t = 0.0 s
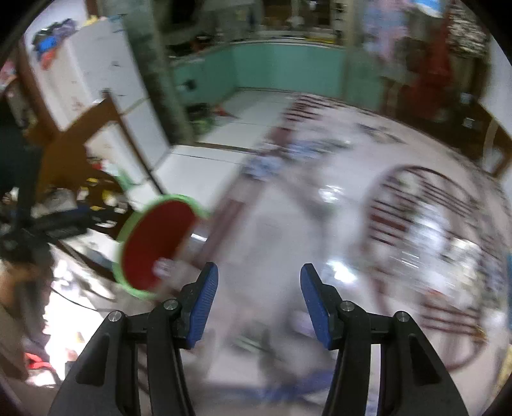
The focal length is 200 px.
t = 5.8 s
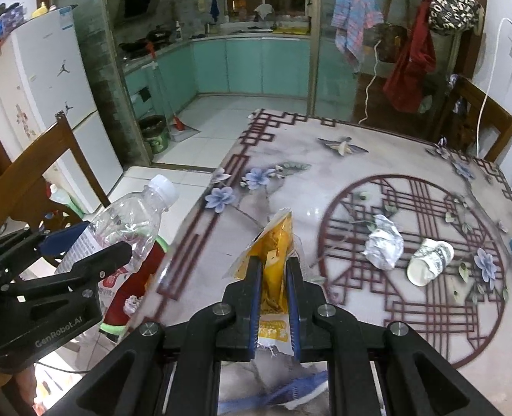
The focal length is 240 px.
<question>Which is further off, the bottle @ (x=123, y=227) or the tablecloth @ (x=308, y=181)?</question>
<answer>Given the bottle @ (x=123, y=227) and the tablecloth @ (x=308, y=181), the farther one from the lens is the tablecloth.</answer>
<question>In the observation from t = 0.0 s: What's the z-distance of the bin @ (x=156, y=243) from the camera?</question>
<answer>From the look of it, the bin @ (x=156, y=243) is 19.4 inches from the camera.</answer>
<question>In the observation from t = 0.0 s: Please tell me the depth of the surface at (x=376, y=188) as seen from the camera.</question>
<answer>Looking through the camera, the surface at (x=376, y=188) is about 12.1 inches away.</answer>
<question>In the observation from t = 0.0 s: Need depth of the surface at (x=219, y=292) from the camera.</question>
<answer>The range from the camera to the surface at (x=219, y=292) is 9.3 inches.</answer>
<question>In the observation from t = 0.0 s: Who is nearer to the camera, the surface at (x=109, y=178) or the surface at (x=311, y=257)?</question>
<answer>Of the surface at (x=109, y=178) and the surface at (x=311, y=257), the shallower in depth is the surface at (x=311, y=257).</answer>
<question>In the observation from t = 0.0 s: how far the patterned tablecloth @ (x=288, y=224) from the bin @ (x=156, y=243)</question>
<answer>The real-world distance between the patterned tablecloth @ (x=288, y=224) and the bin @ (x=156, y=243) is approximately 15.3 inches.</answer>
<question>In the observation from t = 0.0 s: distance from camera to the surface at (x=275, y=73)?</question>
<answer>The surface at (x=275, y=73) is at a depth of 80.5 inches.</answer>
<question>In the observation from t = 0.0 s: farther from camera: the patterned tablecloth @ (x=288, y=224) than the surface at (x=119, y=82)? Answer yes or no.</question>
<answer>No.</answer>
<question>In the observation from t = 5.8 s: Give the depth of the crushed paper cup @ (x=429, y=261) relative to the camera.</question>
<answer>The distance from the camera to the crushed paper cup @ (x=429, y=261) is 11.2 inches.</answer>
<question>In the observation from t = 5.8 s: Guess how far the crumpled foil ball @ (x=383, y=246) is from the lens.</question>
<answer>From the look of it, the crumpled foil ball @ (x=383, y=246) is 12.2 inches from the camera.</answer>
